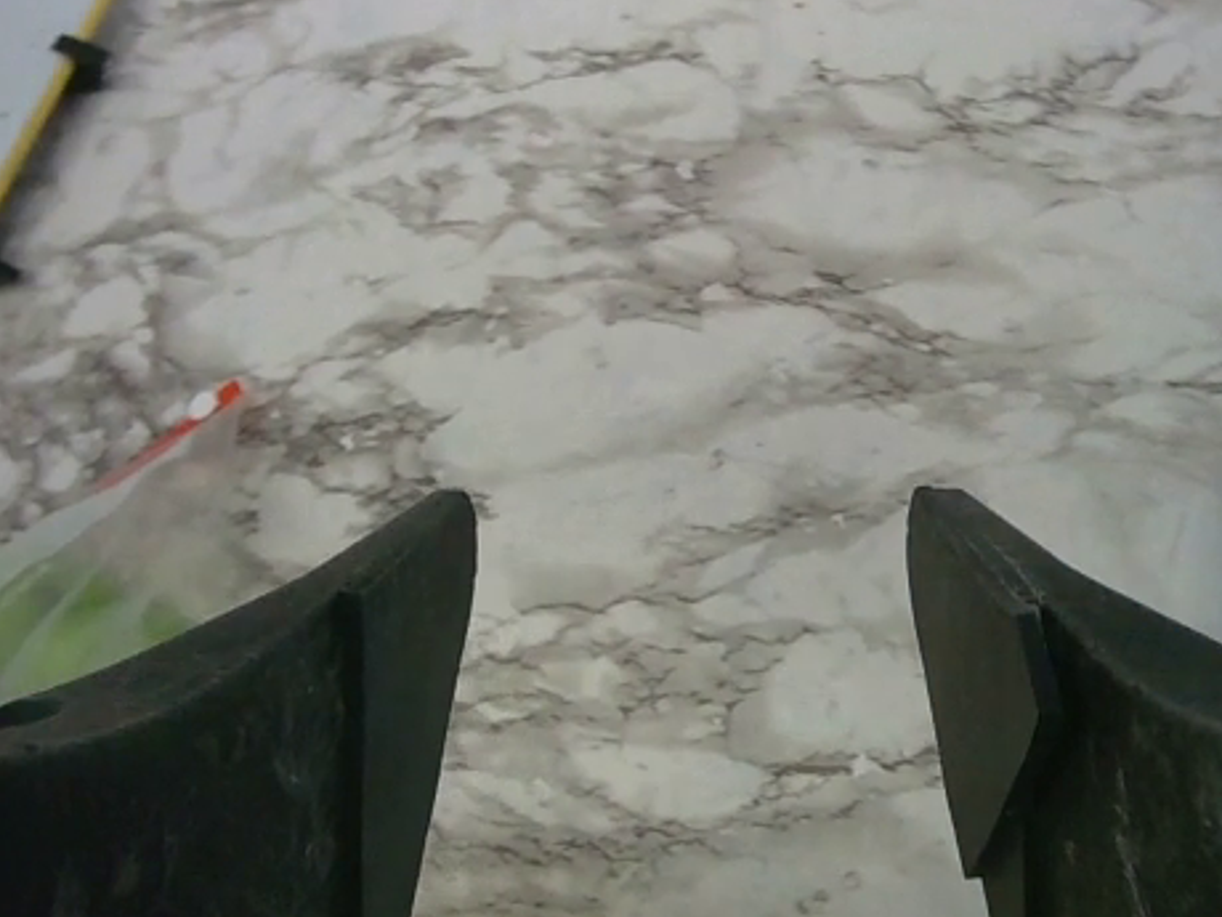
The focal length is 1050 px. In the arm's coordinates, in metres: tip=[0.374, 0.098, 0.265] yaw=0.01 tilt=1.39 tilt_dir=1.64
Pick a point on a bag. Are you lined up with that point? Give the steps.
Bag: pixel (139, 559)
Going straight down, the gripper lands at: (915, 761)
Gap right in the image ~ -0.320 m
Gap up in the image ~ 0.092 m
Image right, in the arm's axes = (cos(yaw), sin(yaw)) = (cos(0.01), sin(0.01)) = (1.000, 0.010)
Image up, in the arm's axes = (-sin(yaw), cos(yaw)) = (-0.010, 1.000)
Move = gap right * image right + gap up * image up = -0.320 * (1.000, 0.010) + 0.092 * (-0.010, 1.000) = (-0.321, 0.089) m
Target = tip + move = (0.374, 0.098) + (-0.321, 0.089) = (0.053, 0.187) m
Length of the move = sqrt((-0.321)**2 + 0.089**2) = 0.333 m
Lined up (within 0.02 m)? 0.333 >= 0.02, so no
